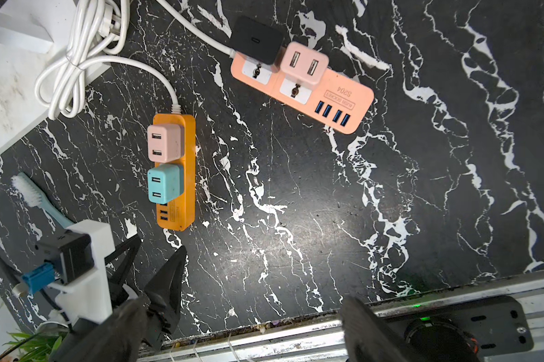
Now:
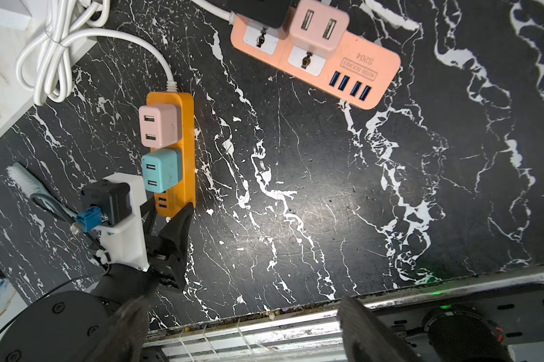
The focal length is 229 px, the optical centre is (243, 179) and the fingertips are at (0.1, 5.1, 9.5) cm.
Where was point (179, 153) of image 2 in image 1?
[182, 168]
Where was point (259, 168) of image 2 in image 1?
[253, 183]
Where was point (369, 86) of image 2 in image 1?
[349, 114]
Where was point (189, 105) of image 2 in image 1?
[192, 125]
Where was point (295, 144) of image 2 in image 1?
[285, 163]
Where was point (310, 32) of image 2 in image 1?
[297, 69]
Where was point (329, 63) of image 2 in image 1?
[315, 94]
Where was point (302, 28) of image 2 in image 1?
[290, 65]
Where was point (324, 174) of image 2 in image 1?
[312, 190]
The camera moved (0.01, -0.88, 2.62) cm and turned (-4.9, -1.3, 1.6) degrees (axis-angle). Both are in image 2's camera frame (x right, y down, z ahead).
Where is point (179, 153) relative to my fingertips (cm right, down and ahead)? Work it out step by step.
Same point in image 1: (182, 168)
Lens distortion: small
Corrected for the turn = (182, 168) rotated by (4.9, 1.3, -1.6) degrees = (187, 150)
Shift in x = 187 - 179 = 8 px, too small to triangulate
Depth by eye ~ 27.8 cm
Right of the camera ~ -7.6 cm
Down from the camera ~ -2.9 cm
From the fingertips = (right, down, depth) - fingertips = (-7.6, -2.9, 27.8) - (0.1, 5.1, 9.5) = (-7.7, -8.0, 18.3) cm
If I closed now, would that point be between the fingertips? no
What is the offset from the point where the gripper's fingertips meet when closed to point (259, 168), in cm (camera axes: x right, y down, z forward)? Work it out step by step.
Same point in image 1: (253, 183)
Lens distortion: small
Corrected for the turn = (253, 183) rotated by (4.9, 1.3, -1.6) degrees = (258, 163)
Shift in y = 163 - 168 = -5 px, too small to triangulate
Depth by eye ~ 30.1 cm
Right of the camera = (x - centre x) * depth / focal length = (259 - 243) * 30.1 / 229 = 2.1 cm
Down from the camera = (y - centre y) * depth / focal length = (168 - 179) * 30.1 / 229 = -1.4 cm
From the fingertips = (right, down, depth) - fingertips = (2.1, -1.4, 30.1) - (0.1, 5.1, 9.5) = (2.0, -6.5, 20.6) cm
If I closed now, would that point be between the fingertips? no
